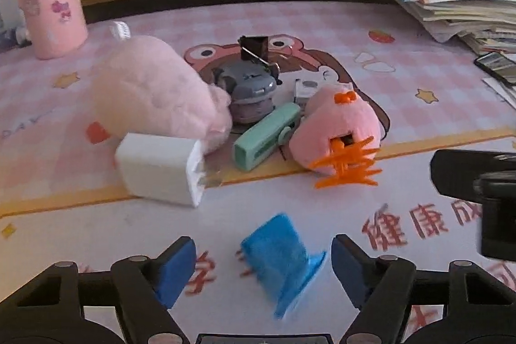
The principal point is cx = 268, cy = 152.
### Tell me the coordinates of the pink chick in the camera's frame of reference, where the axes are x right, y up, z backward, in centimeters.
(4.8, 2.1, -22.2)

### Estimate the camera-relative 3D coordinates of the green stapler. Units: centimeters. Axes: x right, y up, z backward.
(0.1, 1.3, -24.9)

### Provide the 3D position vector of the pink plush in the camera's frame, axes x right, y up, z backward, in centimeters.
(-7.3, 4.5, -21.3)

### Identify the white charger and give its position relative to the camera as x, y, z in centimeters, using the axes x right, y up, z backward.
(-6.7, -0.8, -20.7)

